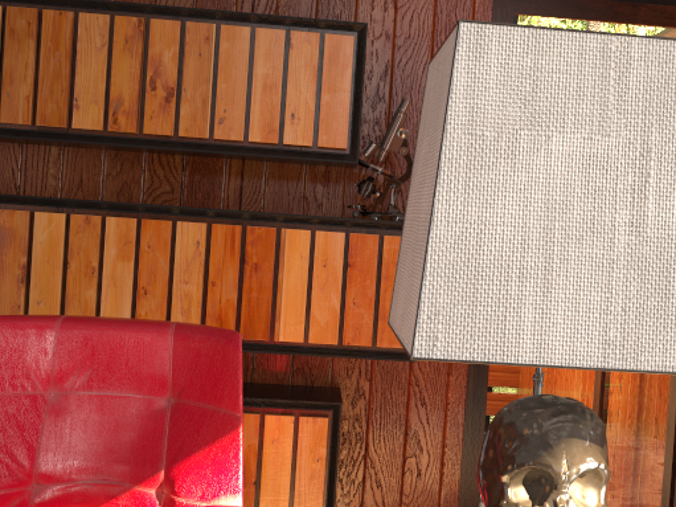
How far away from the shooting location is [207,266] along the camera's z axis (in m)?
3.27

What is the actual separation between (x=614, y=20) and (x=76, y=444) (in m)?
2.07

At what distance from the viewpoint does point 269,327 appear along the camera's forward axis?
3.25 meters

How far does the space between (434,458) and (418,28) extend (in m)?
1.31

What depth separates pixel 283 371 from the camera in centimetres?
357

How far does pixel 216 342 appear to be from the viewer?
95.6 inches

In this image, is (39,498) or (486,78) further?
(39,498)

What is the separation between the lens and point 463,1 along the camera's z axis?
3546 mm

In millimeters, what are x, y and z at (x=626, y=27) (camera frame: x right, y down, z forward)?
(2886, -2268, 11548)

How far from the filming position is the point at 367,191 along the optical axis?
132 inches

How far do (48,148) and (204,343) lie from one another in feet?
4.37

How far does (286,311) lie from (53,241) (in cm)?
65

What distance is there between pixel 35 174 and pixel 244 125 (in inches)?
28.2

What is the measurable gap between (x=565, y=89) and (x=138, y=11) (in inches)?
97.4

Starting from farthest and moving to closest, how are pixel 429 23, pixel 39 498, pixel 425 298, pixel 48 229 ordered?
pixel 429 23
pixel 48 229
pixel 39 498
pixel 425 298

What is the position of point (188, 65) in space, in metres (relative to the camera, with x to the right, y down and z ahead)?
(-0.40, -0.51, 3.23)

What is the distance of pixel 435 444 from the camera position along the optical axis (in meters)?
3.59

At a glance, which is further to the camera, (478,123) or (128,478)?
(128,478)

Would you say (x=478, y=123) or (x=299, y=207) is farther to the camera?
(x=299, y=207)

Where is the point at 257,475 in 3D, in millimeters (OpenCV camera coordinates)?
(-221, 617, 3290)

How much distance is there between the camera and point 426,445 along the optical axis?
11.8 feet

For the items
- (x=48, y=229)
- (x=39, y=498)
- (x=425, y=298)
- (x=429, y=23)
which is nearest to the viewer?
(x=425, y=298)

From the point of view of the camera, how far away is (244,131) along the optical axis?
10.6ft
